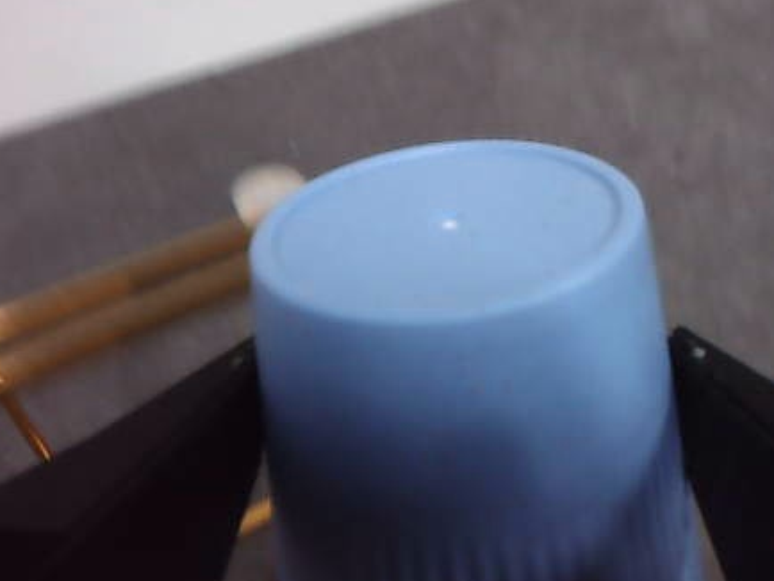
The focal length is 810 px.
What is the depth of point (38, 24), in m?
0.519
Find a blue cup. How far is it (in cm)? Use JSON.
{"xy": [475, 460], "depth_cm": 9.3}
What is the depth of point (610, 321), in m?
0.098
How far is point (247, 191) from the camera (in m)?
0.477
